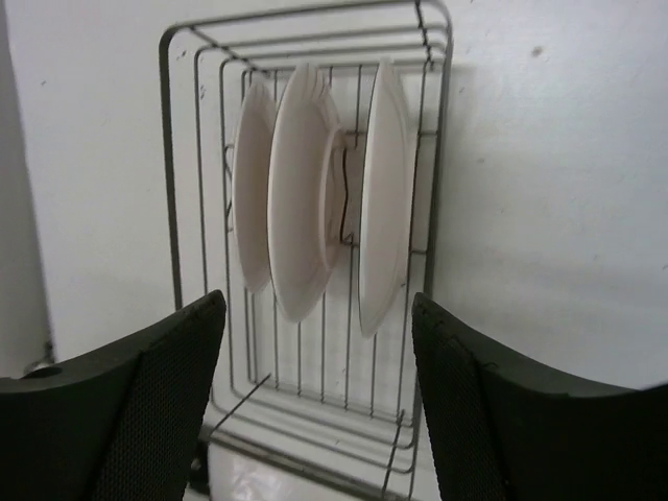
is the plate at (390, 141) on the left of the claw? nope
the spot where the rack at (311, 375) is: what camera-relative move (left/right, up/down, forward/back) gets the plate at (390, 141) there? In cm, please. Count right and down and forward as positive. -6.0, 21.0, 26.8
